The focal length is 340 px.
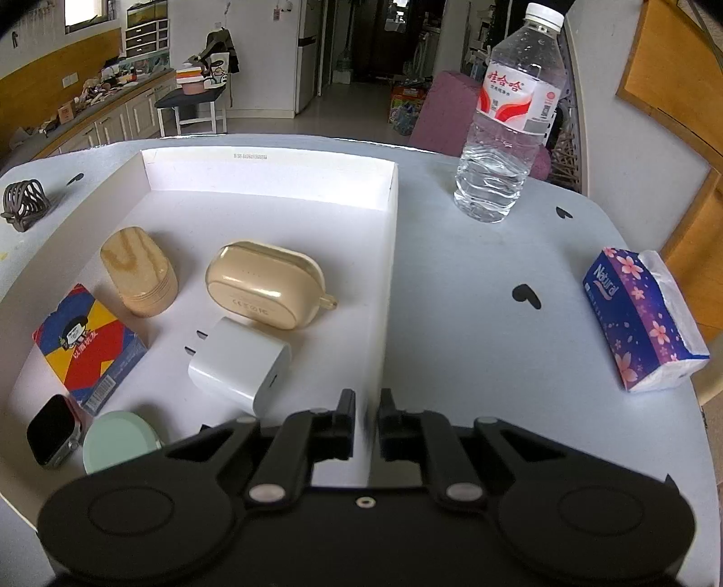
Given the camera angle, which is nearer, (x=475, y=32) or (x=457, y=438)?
(x=457, y=438)

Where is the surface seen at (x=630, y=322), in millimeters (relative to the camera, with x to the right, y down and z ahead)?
(198, 7, 199)

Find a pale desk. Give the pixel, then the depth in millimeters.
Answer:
[475, 325], 227 millimeters

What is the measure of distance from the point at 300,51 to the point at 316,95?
2.728 feet

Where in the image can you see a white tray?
(387, 253)

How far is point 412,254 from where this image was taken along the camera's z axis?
26.7 cm

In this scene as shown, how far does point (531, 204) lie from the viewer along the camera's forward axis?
354 millimetres

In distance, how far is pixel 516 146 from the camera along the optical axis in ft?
0.80

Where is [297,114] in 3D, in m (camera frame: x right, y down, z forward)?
(-0.584, -1.609, 2.349)

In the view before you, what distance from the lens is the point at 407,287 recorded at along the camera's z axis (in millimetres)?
243

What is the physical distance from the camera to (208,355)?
0.515ft

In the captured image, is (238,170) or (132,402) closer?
(132,402)

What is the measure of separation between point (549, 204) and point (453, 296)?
241mm

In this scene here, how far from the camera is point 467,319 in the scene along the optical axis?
231mm

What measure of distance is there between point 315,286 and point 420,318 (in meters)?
0.08

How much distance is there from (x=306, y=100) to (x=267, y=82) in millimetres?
443

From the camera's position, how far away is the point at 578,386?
20.3 centimetres

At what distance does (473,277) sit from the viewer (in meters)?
0.26

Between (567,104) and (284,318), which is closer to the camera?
(284,318)
